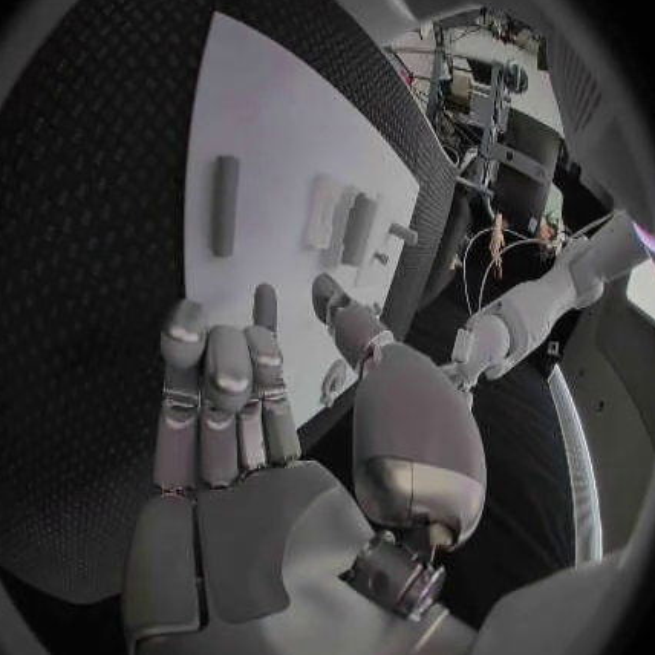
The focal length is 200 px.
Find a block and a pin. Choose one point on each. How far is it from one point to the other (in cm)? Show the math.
Block: at (357, 228), depth ≈ 18.5 cm
Pin: at (227, 204), depth ≈ 10.5 cm
Difference across the image ≈ 10.2 cm
Depth difference = 18.5 − 10.5 = 8.0 cm
Total distance = √(difference across the image² + depth difference²) = √(10.2² + 8.0²) = 13.0 cm
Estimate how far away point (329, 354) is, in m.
0.319
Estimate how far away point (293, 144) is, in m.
0.126
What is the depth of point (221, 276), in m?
0.139
